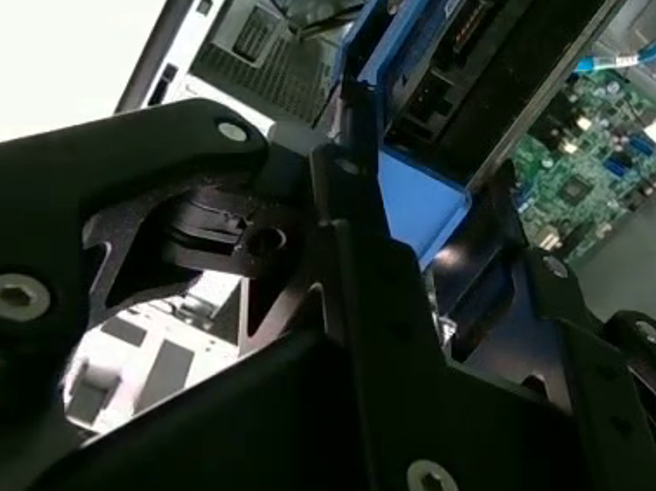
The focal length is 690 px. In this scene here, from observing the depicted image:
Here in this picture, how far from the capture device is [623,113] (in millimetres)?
473

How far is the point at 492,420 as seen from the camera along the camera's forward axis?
82 millimetres

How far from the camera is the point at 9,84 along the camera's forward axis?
1.723ft

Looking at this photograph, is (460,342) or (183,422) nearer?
(183,422)

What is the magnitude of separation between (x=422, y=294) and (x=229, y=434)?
0.105 feet

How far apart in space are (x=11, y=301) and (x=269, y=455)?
29 millimetres

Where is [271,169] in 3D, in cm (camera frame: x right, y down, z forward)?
(-0.9, -1.2, 11.0)

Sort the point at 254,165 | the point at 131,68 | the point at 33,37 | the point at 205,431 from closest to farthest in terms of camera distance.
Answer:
1. the point at 205,431
2. the point at 254,165
3. the point at 131,68
4. the point at 33,37

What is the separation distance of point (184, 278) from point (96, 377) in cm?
63.5

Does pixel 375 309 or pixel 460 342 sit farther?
pixel 460 342

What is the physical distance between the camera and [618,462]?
0.079 metres

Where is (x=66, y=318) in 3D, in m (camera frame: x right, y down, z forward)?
(-0.025, 0.007, 0.069)

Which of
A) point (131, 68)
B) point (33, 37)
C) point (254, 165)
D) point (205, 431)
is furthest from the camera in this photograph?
point (33, 37)

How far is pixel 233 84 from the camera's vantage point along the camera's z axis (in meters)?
0.353

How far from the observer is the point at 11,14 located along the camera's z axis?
49.3 centimetres

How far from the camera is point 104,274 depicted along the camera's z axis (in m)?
0.092

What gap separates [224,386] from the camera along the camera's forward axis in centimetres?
7.5

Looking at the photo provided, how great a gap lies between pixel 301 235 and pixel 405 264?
2.4 cm

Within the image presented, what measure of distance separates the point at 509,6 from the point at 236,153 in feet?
0.197

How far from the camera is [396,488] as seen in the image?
0.064 m

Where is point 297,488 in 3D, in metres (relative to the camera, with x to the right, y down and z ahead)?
(-0.003, 0.023, 0.068)

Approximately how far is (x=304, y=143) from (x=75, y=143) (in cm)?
4.2

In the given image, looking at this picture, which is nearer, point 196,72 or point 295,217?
point 295,217
